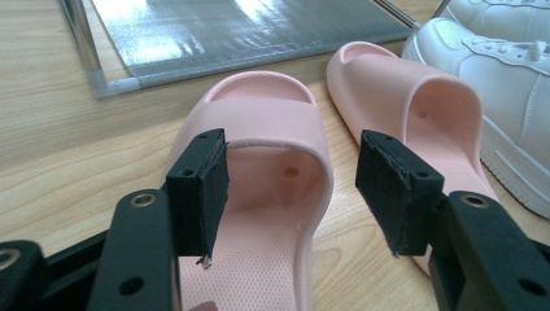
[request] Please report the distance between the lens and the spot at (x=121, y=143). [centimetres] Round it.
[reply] About 21 cm.
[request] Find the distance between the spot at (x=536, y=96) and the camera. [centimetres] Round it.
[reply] The camera is 25 cm from the spot at (x=536, y=96).
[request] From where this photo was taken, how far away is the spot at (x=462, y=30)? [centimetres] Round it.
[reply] Estimated at 35 cm.
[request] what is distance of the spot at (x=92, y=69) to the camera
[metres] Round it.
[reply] About 0.21 m.
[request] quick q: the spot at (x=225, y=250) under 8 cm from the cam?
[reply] No
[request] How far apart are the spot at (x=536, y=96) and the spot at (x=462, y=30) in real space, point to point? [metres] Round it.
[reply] Close to 0.14 m.
